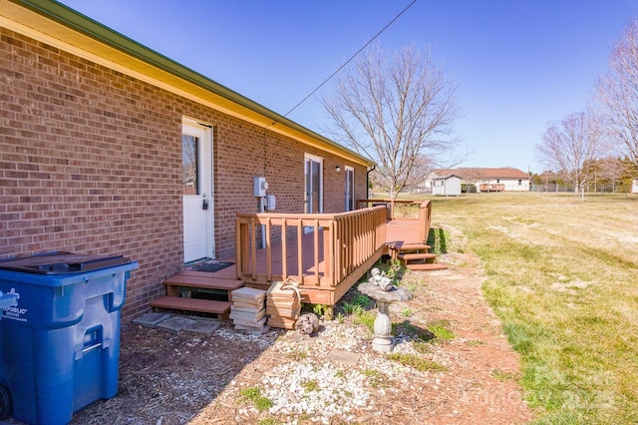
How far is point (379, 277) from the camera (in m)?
3.910
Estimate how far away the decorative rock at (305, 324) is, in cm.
410.5
